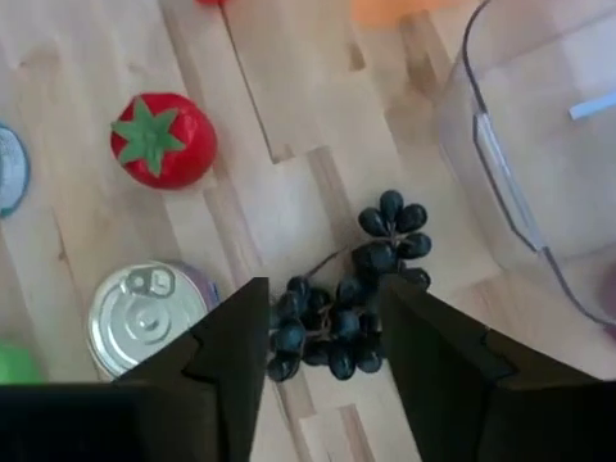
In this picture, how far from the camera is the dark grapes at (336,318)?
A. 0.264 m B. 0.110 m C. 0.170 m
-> A. 0.264 m
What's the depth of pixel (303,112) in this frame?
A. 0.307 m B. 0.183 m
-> A. 0.307 m
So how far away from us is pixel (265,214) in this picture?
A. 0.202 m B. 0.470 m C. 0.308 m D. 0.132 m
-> C. 0.308 m
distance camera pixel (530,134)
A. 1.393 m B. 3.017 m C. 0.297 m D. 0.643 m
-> C. 0.297 m
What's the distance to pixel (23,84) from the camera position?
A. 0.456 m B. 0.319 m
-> B. 0.319 m
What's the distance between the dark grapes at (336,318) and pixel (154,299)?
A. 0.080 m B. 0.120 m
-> B. 0.120 m
